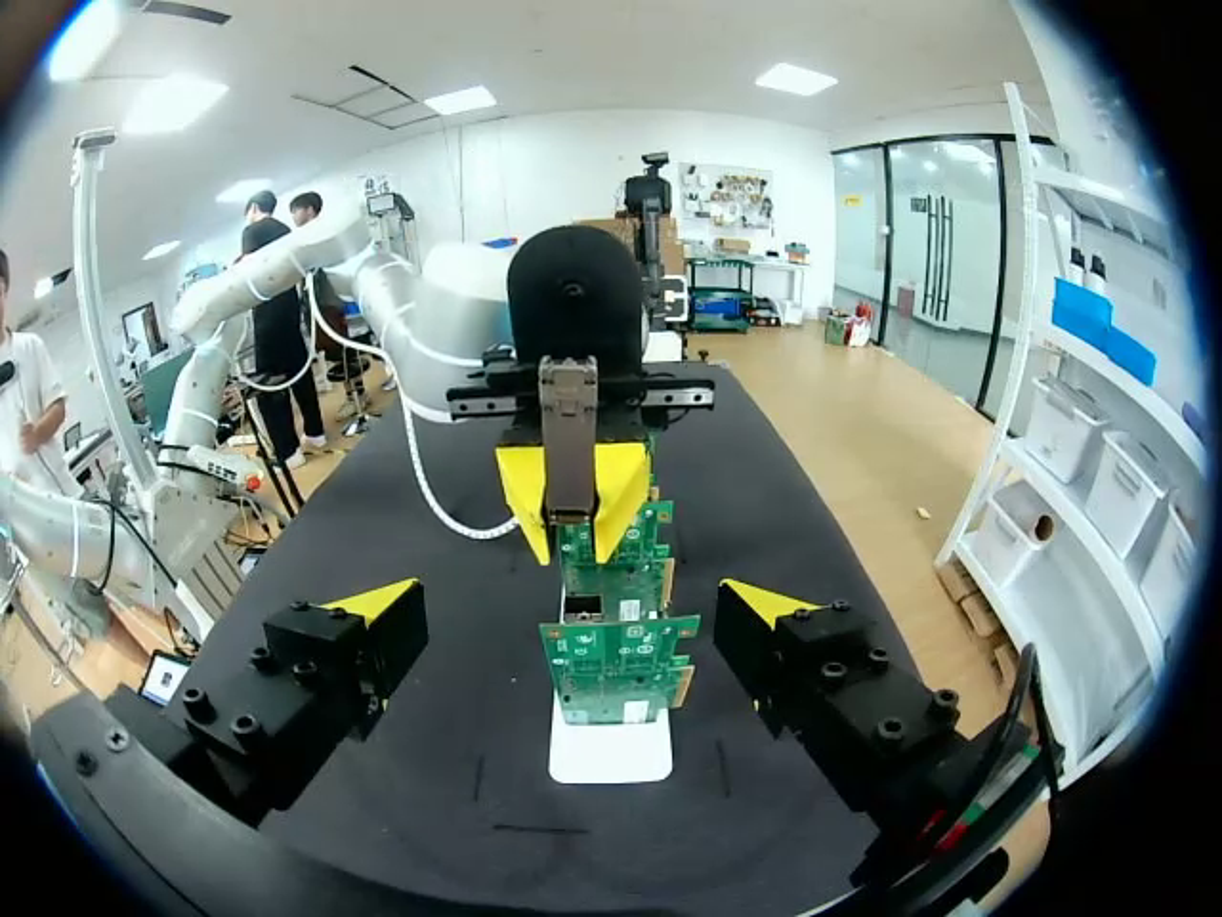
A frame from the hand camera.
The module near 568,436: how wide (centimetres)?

Best guess: 1.3cm.

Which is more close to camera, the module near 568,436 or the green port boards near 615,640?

The module.

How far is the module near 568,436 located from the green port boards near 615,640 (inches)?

Roughly 3.8in in a straight line.

